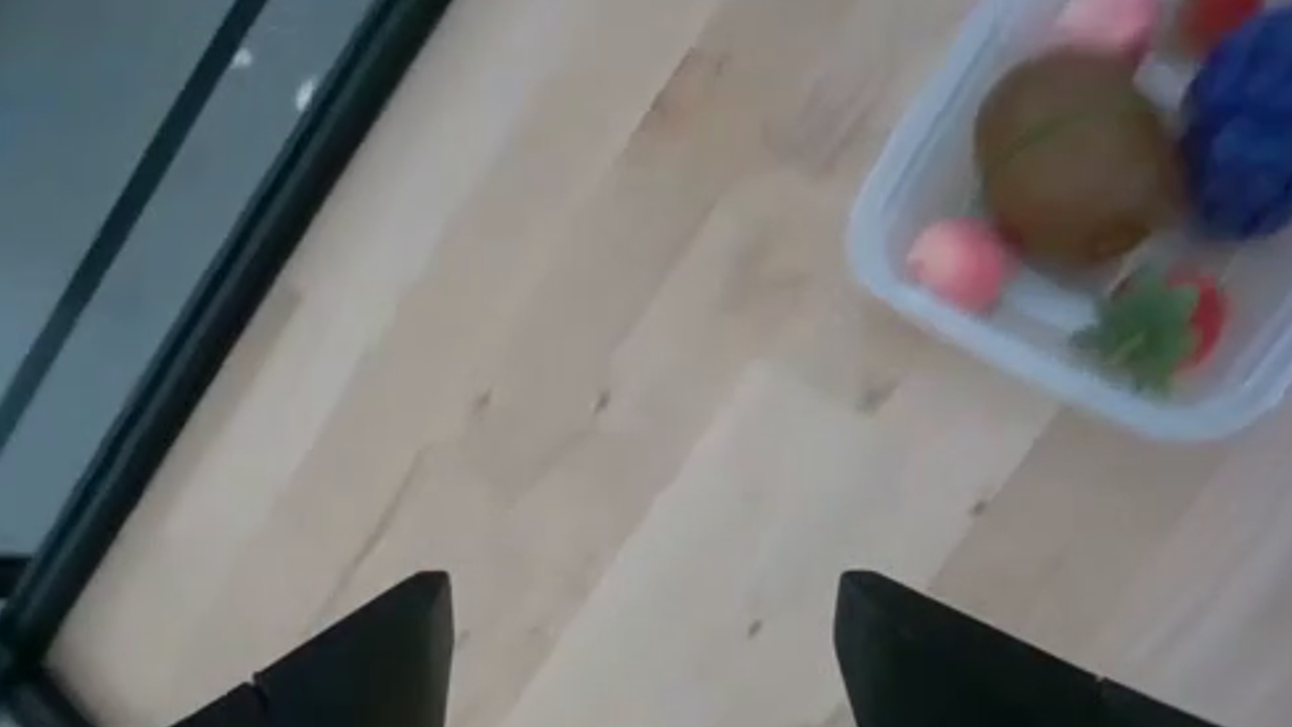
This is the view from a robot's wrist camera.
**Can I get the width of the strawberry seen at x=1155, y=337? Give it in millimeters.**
32 millimeters or so.

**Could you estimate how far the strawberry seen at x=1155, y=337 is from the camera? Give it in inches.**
Roughly 9.6 inches from the viewpoint.

